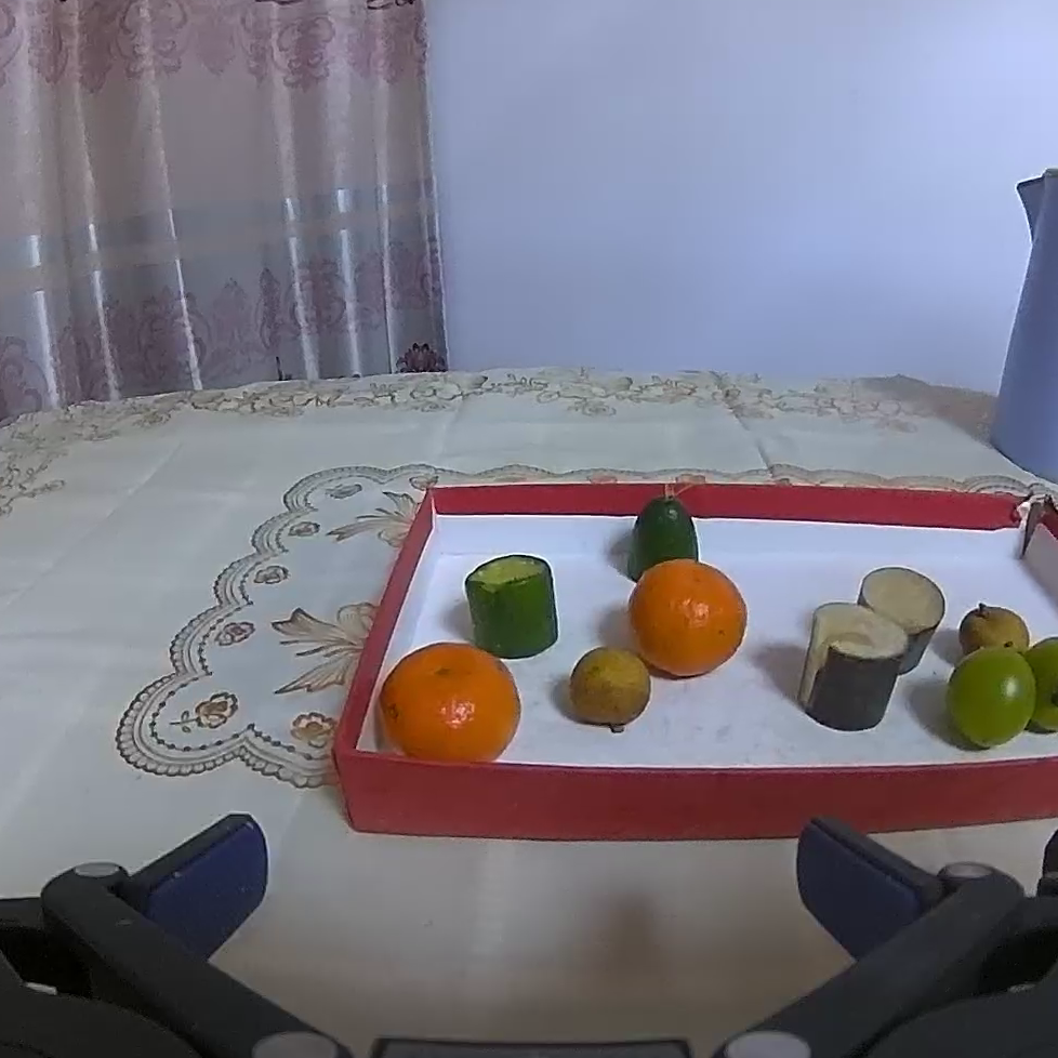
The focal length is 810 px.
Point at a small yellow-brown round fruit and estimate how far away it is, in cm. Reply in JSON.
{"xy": [607, 685], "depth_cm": 26.0}
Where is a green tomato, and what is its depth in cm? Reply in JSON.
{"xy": [991, 689], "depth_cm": 24.5}
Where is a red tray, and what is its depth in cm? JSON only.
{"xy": [757, 797], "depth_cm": 21.7}
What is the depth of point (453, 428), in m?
0.54
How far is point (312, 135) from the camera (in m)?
1.03
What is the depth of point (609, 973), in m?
0.19
